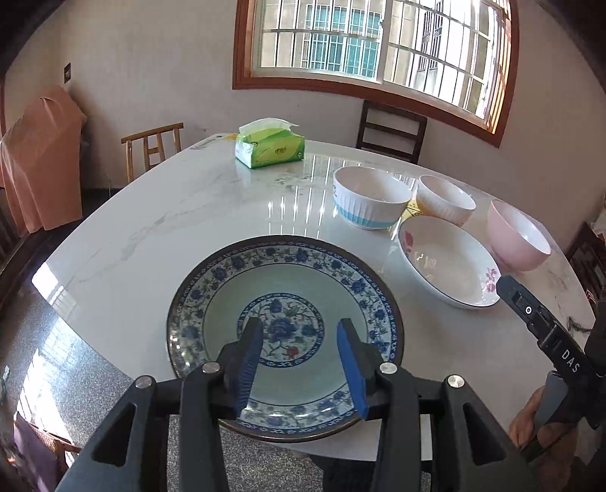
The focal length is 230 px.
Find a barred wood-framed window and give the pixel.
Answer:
(371, 45)

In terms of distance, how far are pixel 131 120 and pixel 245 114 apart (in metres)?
0.926

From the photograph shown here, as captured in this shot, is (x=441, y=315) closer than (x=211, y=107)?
Yes

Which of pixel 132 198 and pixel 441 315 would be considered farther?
pixel 132 198

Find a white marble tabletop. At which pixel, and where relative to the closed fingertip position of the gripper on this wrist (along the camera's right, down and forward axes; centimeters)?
(159, 235), offset (-19.6, -7.2, 15.4)

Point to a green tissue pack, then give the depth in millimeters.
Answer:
(270, 148), 435 millimeters

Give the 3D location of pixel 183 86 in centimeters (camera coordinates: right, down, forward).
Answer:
(-68.2, -104.1, 95.6)

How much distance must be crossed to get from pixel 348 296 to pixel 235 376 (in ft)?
0.526

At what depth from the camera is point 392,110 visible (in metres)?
0.908

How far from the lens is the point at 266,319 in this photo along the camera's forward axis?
0.200 meters

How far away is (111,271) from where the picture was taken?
231 mm

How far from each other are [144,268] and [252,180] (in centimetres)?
25.5

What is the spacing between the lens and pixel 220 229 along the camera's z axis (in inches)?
11.81

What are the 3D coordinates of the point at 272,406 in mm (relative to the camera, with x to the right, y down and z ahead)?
(-19, 104, 143)

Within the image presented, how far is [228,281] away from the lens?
0.714ft

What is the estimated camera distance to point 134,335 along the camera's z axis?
179 mm

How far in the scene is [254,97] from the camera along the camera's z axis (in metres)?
0.996

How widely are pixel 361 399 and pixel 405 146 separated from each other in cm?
127.6

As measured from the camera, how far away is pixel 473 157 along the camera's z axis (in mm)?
936

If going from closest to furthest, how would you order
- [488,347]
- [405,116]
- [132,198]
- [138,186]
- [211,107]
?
[488,347] < [132,198] < [138,186] < [405,116] < [211,107]
